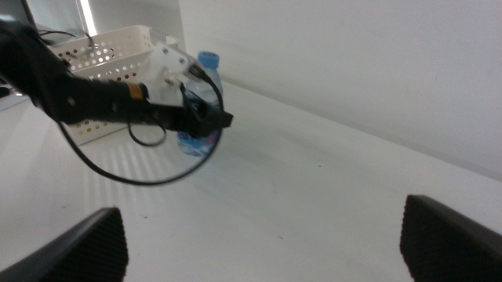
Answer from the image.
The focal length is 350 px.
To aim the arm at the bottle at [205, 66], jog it 3 in to the left and 0 in up.
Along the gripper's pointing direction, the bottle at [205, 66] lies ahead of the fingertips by 16 in.
